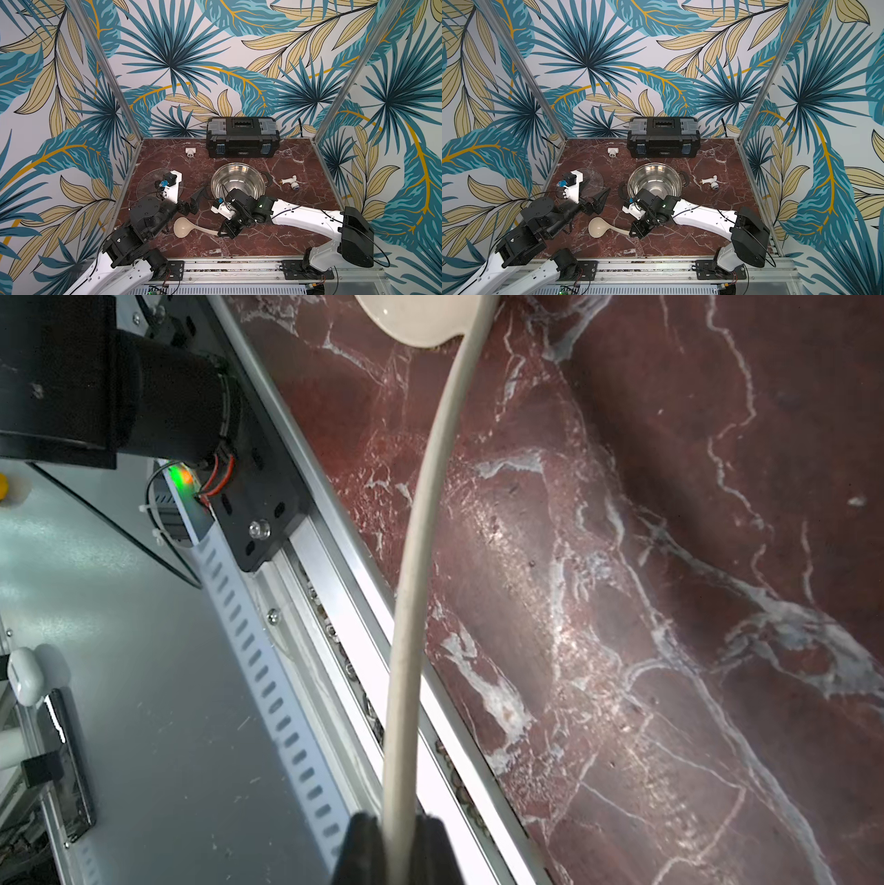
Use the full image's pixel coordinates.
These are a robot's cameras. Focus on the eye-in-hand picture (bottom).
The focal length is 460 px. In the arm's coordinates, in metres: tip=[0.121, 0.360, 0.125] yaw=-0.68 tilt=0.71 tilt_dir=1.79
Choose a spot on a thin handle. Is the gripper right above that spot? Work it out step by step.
Thin handle: pixel (427, 528)
Going straight down, the gripper lands at: (566, 696)
Offset right in the picture ≈ -0.008 m
Offset up in the picture ≈ 0.061 m
Picture right, in the arm's axes = (cos(yaw), sin(yaw)) = (cos(-0.68), sin(-0.68)) = (0.778, -0.629)
Picture up, in the arm's axes = (-sin(yaw), cos(yaw)) = (0.629, 0.778)
Move = offset right × picture right + offset up × picture up = -0.008 × (0.778, -0.629) + 0.061 × (0.629, 0.778) = (0.032, 0.052) m
Goal = tip + move = (0.121, 0.360) + (0.032, 0.052) = (0.153, 0.412) m
Distance to move = √(0.032² + 0.052²) = 0.061 m
Lined up (within 0.02 m)? 0.061 ≥ 0.02, so no
